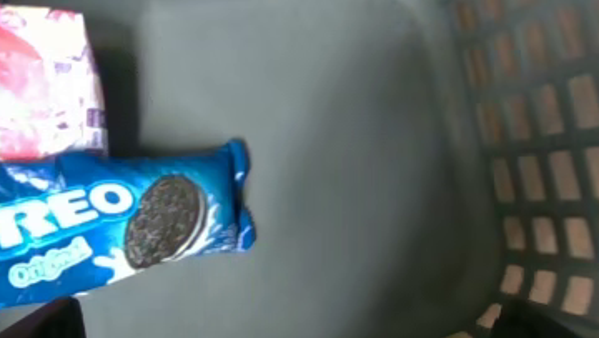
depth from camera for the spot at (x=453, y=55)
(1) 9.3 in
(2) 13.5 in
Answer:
(2)
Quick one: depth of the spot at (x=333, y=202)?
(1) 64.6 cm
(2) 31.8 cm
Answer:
(2)
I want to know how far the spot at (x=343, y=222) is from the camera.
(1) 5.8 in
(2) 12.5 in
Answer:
(2)
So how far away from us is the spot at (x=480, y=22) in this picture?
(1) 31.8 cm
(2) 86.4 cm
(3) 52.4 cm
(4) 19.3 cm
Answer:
(1)
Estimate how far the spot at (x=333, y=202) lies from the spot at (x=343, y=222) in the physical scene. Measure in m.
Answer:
0.013 m.
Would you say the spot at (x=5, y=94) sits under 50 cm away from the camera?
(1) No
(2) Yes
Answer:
(2)
